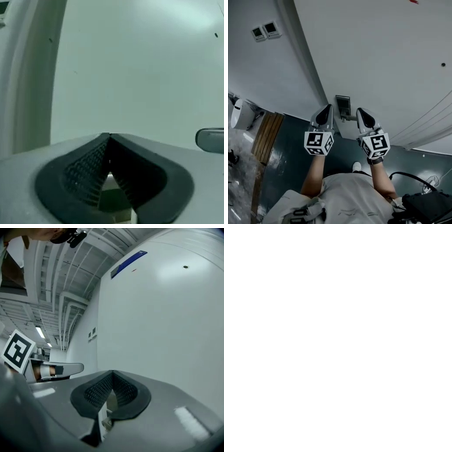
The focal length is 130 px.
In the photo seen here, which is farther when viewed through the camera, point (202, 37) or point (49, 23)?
point (202, 37)

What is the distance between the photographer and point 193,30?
25.9cm

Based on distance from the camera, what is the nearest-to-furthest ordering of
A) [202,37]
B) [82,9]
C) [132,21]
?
[82,9]
[132,21]
[202,37]

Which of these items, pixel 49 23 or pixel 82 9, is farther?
pixel 49 23

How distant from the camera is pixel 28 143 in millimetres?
243

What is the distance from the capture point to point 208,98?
10.66 inches

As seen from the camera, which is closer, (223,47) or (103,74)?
(103,74)

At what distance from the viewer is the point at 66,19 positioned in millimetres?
177

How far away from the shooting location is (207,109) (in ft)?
0.887

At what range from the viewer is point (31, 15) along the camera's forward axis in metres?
0.225

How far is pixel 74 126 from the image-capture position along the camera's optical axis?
19.3 centimetres

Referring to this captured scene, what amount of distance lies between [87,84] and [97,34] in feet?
0.306

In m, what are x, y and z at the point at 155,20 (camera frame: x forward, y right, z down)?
(0.227, 0.101, -0.193)

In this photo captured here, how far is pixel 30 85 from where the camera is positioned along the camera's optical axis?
239 mm

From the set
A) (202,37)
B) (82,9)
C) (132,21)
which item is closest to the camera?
(82,9)

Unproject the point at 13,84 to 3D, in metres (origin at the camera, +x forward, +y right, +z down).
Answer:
(0.233, -0.213, -0.048)

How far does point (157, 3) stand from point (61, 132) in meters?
0.342

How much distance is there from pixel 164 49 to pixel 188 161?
0.769 feet

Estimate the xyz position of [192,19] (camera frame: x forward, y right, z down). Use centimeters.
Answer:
(26.0, 23.0, -23.4)

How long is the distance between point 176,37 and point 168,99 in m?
0.149

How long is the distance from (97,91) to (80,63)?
0.052m

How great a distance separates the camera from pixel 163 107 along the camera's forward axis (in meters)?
0.235

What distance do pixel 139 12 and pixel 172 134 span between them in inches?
10.23
